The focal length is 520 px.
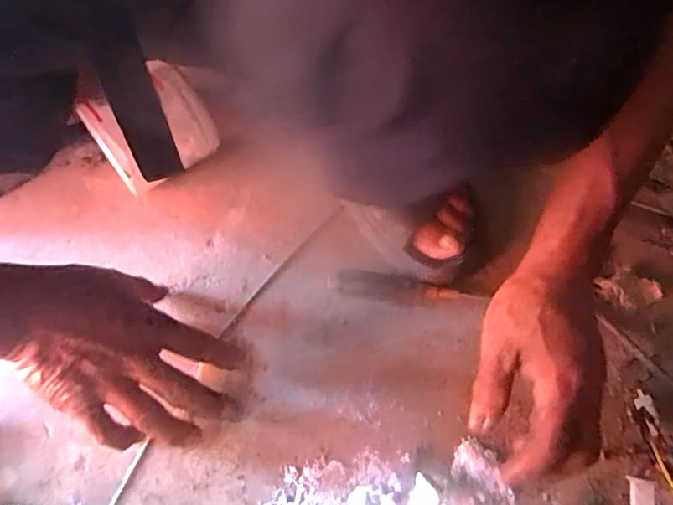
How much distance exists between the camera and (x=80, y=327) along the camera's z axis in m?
0.384

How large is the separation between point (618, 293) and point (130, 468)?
0.435 meters

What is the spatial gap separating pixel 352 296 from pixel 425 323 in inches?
2.80

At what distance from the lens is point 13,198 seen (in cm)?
55.9

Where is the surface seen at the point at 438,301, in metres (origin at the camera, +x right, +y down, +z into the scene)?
(0.094, 0.043, 0.471)

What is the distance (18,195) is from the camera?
1.838ft

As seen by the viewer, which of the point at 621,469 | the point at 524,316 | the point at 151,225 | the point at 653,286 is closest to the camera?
the point at 524,316

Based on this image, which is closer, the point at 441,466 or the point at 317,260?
the point at 441,466

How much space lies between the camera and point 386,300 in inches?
18.98

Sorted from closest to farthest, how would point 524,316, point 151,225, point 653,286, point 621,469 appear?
point 524,316 < point 621,469 < point 653,286 < point 151,225

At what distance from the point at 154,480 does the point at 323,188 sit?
11.22 inches

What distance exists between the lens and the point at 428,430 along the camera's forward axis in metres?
0.433

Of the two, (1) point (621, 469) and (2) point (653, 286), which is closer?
(1) point (621, 469)

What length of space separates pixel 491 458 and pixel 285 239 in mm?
266

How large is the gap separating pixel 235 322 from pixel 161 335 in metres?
0.075

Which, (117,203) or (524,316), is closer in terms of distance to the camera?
(524,316)

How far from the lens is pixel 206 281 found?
509mm

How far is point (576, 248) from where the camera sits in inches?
13.75

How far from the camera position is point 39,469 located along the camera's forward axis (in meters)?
0.441

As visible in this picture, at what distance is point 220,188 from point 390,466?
0.305 m

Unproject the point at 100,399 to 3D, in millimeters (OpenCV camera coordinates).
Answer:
(-160, 98, 390)

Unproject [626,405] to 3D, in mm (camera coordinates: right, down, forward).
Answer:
(245, 128, 432)

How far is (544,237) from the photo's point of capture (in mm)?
353
